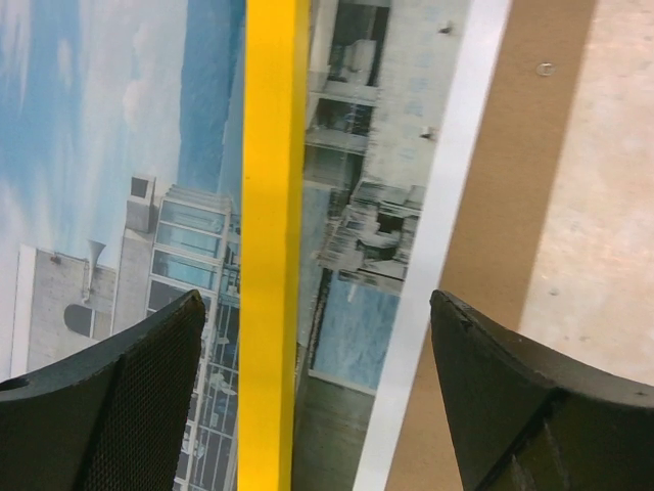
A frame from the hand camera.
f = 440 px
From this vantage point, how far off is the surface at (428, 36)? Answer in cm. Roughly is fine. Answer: Roughly 18 cm from the viewpoint.
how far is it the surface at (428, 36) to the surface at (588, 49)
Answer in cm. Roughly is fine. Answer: 6 cm
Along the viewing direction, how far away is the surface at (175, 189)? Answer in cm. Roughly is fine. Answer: 21 cm from the camera.
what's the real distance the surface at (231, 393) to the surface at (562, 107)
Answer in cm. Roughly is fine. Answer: I'd say 19 cm.
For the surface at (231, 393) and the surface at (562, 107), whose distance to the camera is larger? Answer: The surface at (231, 393) is deeper.
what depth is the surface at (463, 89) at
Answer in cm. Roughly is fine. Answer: Roughly 18 cm.
